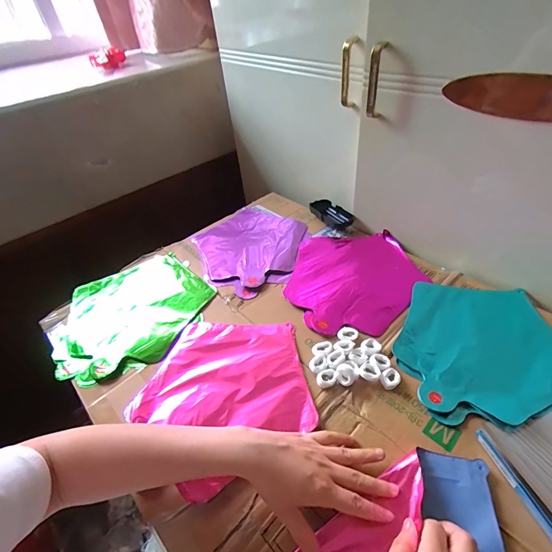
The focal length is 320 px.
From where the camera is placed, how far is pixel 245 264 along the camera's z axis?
0.631m

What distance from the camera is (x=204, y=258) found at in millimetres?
656

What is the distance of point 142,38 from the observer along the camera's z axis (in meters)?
1.194

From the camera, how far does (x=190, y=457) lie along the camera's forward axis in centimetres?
31.5

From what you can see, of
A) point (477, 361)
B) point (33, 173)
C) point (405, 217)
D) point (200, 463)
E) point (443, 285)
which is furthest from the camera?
point (33, 173)

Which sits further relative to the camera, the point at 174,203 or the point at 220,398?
the point at 174,203

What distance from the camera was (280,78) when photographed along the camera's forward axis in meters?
0.972

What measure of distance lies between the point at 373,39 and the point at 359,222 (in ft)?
1.055

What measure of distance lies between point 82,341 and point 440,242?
0.663m

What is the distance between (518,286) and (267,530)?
521mm

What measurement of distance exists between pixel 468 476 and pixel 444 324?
0.211m

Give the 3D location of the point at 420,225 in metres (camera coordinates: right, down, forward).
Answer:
(0.279, -0.097, 0.627)

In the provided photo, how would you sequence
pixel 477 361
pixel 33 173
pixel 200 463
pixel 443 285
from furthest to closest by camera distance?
pixel 33 173, pixel 443 285, pixel 477 361, pixel 200 463

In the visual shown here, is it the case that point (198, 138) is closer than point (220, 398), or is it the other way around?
point (220, 398)

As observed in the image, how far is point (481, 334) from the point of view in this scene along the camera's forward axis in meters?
0.473

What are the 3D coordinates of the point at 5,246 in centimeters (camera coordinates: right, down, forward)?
(-76.6, -8.3, 92.1)

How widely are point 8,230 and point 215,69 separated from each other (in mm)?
827

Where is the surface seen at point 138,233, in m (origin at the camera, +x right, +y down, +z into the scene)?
(-0.475, -0.145, 1.118)

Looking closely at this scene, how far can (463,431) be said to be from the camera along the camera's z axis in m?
0.379

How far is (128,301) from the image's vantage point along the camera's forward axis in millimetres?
591

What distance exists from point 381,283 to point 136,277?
46.1 centimetres

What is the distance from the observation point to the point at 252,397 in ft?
1.404
